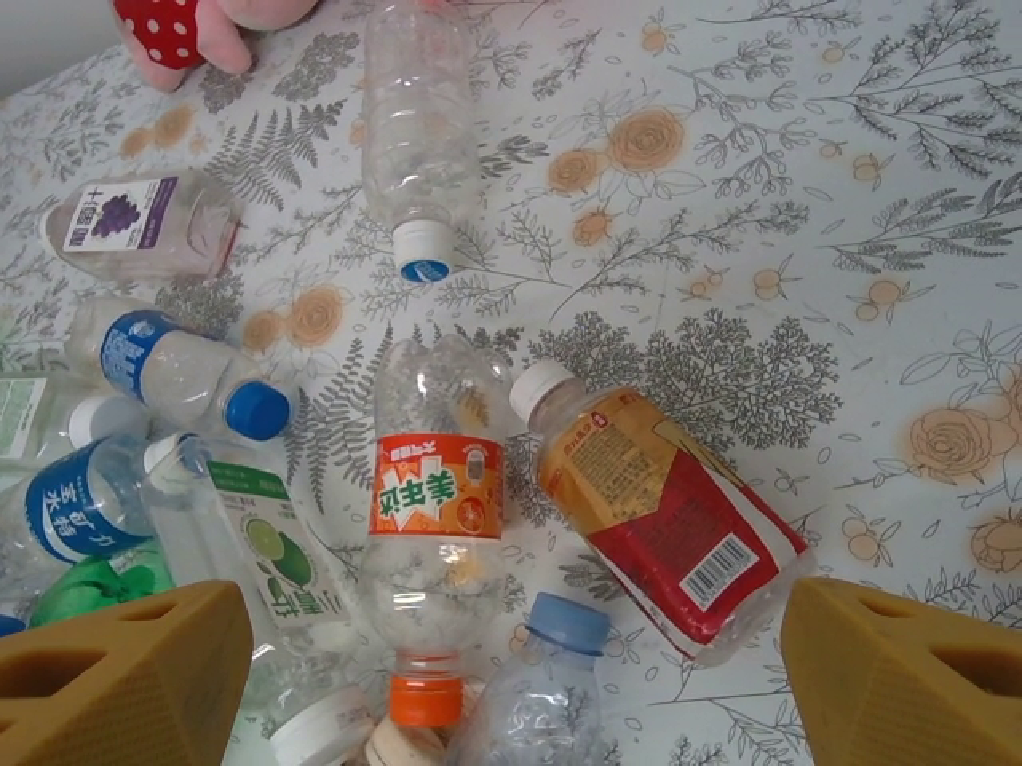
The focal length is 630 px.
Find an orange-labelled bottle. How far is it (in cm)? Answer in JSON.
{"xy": [435, 527], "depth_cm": 24.9}
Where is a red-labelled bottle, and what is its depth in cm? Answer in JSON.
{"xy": [663, 503], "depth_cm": 21.7}
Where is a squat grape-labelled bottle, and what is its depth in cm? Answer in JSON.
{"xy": [136, 224], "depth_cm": 40.9}
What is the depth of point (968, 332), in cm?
25.0
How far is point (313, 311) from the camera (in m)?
0.38
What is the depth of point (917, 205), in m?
0.27
